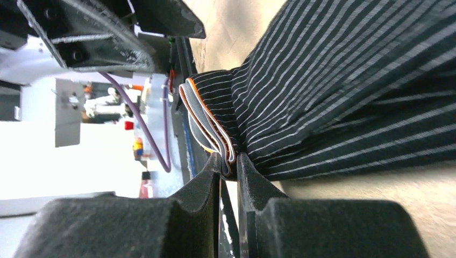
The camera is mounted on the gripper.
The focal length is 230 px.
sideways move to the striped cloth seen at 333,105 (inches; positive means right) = 1.6
